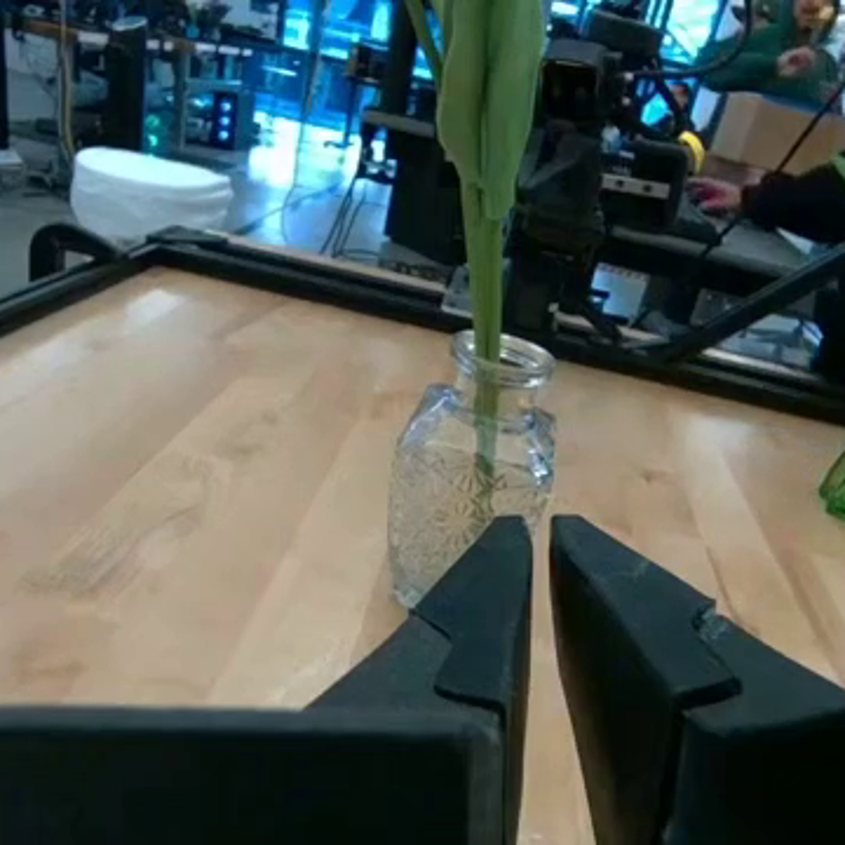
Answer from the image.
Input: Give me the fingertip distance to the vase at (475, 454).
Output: The straight-line distance between the gripper tips and the vase at (475, 454) is 20.9cm.
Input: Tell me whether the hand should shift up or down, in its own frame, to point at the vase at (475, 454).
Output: For pointing at the vase at (475, 454), the required vertical shift in the gripper frame is down.
